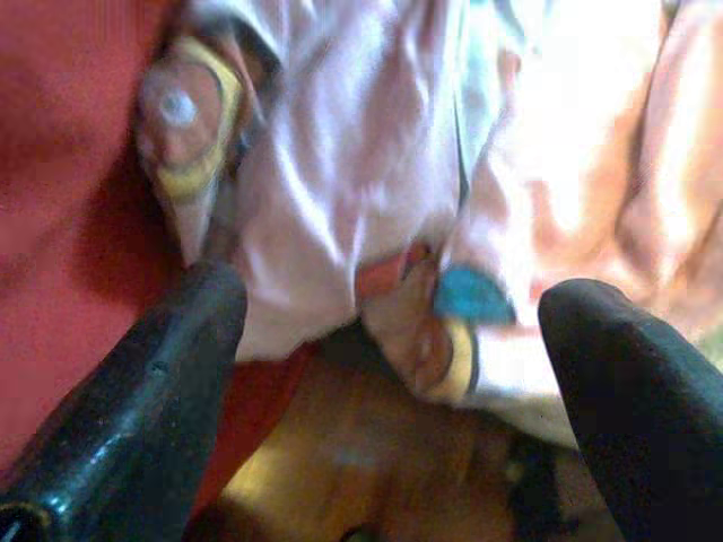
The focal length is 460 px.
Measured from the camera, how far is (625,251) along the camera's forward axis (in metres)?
0.248

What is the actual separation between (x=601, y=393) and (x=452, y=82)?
0.627 feet

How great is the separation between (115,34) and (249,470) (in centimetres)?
62.1

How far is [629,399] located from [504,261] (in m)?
0.179

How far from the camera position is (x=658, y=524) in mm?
63

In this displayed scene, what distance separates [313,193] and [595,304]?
15.6 centimetres

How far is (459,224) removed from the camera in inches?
9.82

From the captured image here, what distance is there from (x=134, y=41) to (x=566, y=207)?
0.227 meters

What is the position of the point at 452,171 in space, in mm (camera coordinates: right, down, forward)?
(49, -51, 238)

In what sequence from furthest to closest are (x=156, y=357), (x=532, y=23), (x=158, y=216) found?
(x=532, y=23), (x=158, y=216), (x=156, y=357)

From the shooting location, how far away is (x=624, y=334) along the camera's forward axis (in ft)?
0.239

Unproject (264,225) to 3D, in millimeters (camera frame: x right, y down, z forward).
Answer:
(-45, -21, 216)

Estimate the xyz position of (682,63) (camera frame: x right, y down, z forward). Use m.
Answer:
(0.192, -0.121, 0.266)

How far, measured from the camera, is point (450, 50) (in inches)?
8.94

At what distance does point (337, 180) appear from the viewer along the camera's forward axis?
0.726 ft

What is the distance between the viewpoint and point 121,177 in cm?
16.9

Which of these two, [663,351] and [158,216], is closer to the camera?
[663,351]

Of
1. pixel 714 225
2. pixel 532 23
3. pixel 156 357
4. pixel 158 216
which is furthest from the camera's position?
pixel 532 23

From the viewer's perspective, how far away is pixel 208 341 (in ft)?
0.252

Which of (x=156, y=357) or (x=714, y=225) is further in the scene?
(x=714, y=225)

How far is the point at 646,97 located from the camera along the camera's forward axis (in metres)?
0.277

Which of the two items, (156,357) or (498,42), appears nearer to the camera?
(156,357)

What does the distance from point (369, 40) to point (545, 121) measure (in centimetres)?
11.7
